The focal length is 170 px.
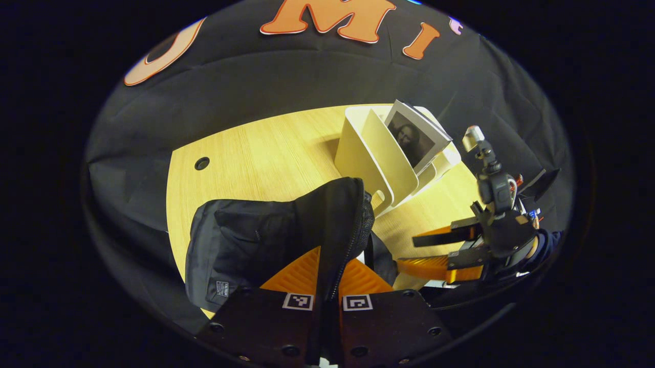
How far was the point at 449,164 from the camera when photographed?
367mm

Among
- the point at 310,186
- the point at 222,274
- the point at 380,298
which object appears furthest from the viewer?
the point at 310,186

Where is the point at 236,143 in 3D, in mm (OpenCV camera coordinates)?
(-307, -172, 478)

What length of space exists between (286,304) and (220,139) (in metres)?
0.621

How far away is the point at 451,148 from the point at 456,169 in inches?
9.38

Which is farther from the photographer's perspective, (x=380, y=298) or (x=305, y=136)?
(x=305, y=136)

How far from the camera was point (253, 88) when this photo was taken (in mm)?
386

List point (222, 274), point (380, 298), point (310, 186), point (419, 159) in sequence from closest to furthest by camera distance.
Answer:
1. point (380, 298)
2. point (222, 274)
3. point (419, 159)
4. point (310, 186)

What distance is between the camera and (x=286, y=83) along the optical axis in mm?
424

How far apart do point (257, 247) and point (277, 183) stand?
199 mm

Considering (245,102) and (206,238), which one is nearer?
(206,238)

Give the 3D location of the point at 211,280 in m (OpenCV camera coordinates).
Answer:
(-0.228, 0.209, 0.211)

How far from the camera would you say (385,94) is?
631mm

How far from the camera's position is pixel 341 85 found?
0.512 meters

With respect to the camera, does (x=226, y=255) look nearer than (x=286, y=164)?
Yes

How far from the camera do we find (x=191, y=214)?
0.329 meters

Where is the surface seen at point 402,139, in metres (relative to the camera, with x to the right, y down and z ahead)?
(0.186, -0.133, 0.352)

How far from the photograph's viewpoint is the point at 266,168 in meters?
0.437

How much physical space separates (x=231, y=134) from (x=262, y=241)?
0.457 metres

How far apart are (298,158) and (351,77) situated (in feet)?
1.369

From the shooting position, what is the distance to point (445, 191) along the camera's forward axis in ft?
1.548

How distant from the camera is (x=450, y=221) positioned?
40.8cm

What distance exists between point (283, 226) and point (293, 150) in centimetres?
28.3
